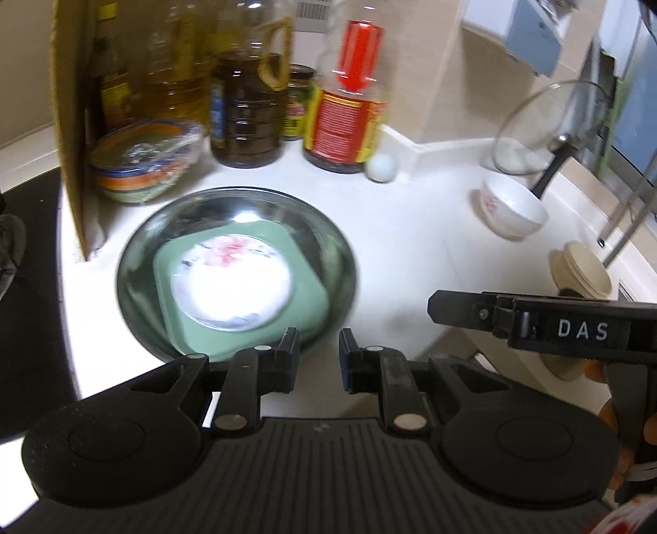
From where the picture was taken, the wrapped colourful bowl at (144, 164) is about 27cm away.
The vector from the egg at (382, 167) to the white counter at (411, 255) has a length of 15cm.
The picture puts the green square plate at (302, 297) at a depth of 27cm.
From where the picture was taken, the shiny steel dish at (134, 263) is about 23cm away.
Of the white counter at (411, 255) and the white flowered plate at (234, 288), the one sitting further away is the white counter.
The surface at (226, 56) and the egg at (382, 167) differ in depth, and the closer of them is the surface at (226, 56).
